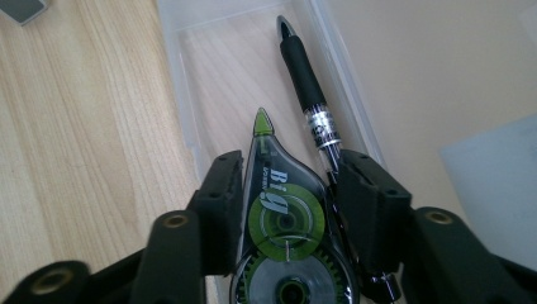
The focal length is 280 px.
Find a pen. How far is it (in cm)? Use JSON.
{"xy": [319, 117], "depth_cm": 12.4}
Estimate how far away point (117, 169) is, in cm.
13.6
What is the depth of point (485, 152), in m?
0.130
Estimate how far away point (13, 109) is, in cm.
14.6
